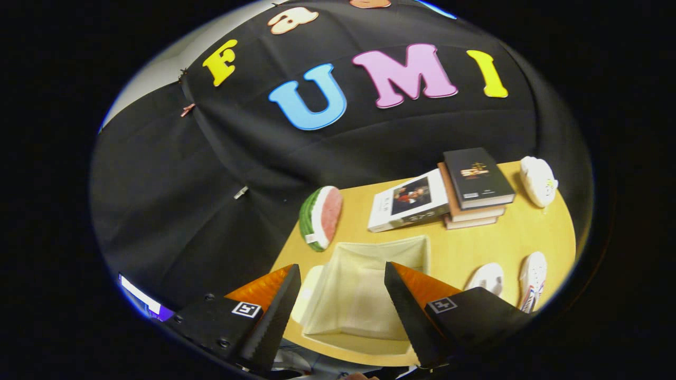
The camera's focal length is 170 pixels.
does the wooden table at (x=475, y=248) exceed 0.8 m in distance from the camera no
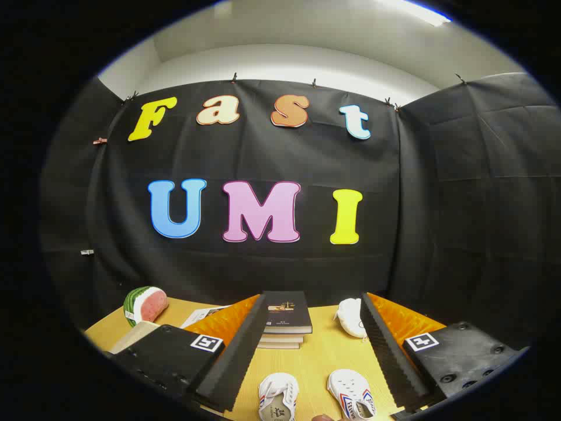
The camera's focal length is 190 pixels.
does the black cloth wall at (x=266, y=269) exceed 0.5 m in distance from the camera yes
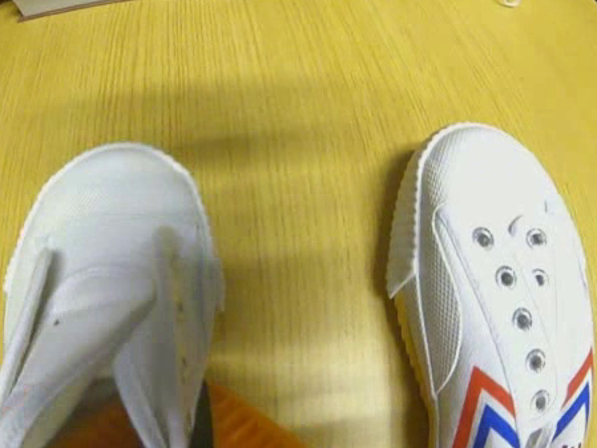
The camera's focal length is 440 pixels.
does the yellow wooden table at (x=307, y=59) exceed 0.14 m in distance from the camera yes
